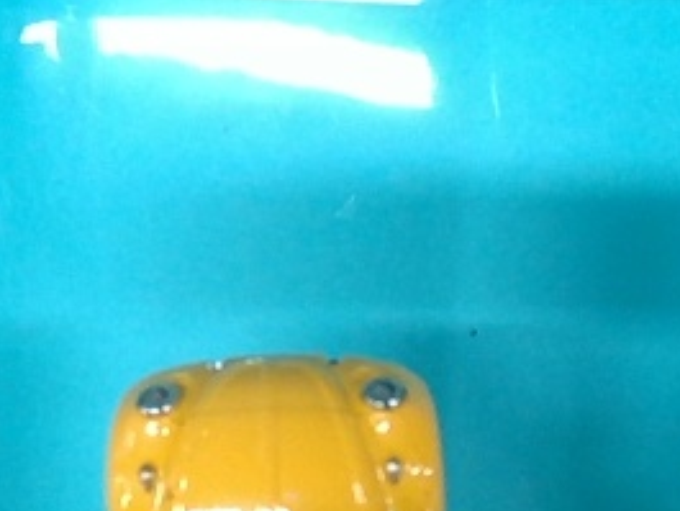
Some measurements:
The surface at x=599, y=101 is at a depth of 22.7 centimetres.
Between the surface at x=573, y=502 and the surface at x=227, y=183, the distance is 11.2 centimetres.
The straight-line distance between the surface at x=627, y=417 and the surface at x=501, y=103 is 7.9 centimetres.
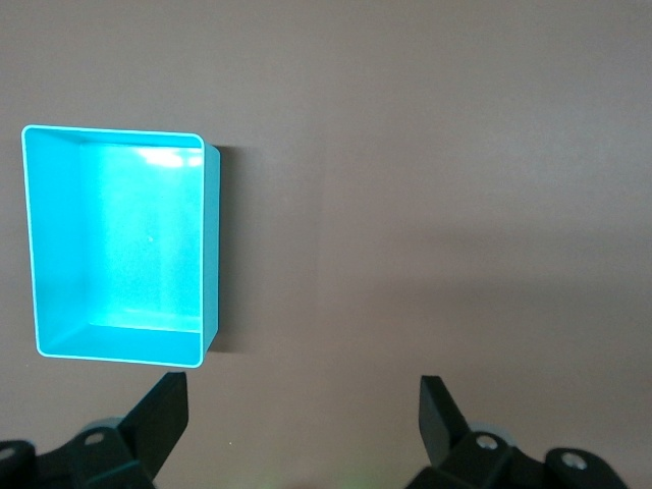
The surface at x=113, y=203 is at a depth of 62.5 centimetres.
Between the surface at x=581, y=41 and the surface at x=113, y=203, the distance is 74.3 centimetres.
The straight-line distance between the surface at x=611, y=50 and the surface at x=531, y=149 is 17.2 centimetres.
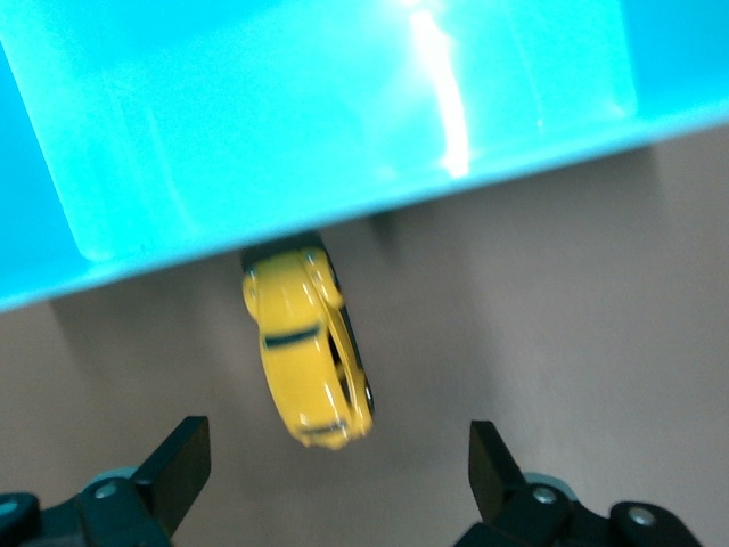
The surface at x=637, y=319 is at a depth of 22.4 centimetres.
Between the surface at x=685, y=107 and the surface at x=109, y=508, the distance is 21.2 centimetres.
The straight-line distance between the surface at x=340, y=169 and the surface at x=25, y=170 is 16.3 centimetres.
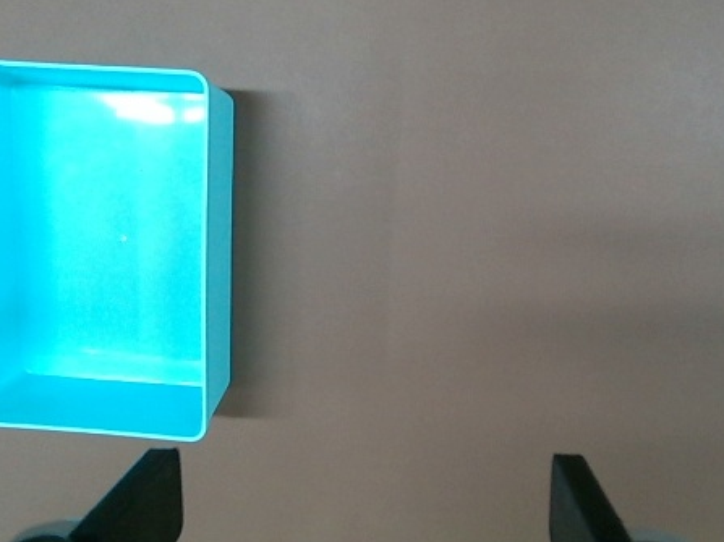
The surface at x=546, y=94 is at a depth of 57.9 centimetres.
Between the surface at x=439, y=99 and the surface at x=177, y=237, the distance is 29.5 centimetres.
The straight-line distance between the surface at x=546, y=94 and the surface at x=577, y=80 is 3.2 centimetres.
